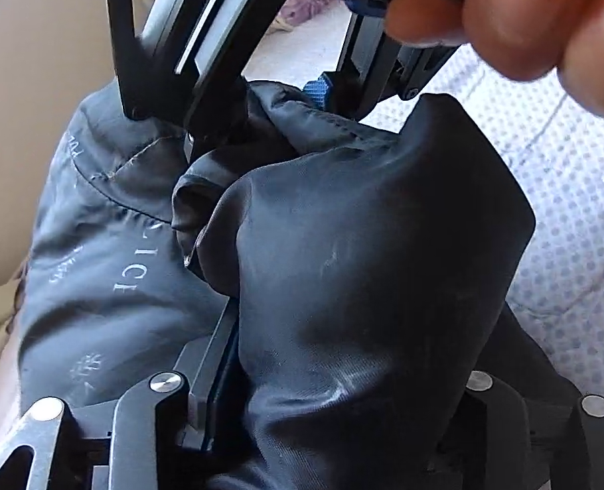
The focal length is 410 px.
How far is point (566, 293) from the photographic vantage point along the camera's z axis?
0.13 m

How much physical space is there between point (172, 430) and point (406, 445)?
43mm

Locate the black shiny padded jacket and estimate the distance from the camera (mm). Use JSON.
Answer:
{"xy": [363, 282], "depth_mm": 65}

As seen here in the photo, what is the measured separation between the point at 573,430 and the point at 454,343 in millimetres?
33

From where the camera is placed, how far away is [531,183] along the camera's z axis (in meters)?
0.16

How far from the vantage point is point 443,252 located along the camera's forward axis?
65 mm

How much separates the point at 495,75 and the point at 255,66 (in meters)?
0.38

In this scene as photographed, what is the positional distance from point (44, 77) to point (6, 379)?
593 millimetres

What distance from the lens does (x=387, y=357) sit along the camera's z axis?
2.53 inches

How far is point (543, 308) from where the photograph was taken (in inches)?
5.21

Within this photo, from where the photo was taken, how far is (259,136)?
0.376 feet

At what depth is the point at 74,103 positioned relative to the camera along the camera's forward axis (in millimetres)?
733

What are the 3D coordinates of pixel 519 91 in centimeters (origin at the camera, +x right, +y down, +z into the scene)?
(12.4, -8.5, 19.6)

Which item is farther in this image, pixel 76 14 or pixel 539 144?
pixel 76 14

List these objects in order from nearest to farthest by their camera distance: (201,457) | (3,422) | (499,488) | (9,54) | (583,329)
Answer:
(499,488), (201,457), (583,329), (3,422), (9,54)

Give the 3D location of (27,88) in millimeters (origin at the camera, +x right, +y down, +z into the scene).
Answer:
(-581, -310, 669)

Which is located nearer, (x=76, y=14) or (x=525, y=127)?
(x=525, y=127)

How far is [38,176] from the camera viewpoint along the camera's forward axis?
0.75 meters
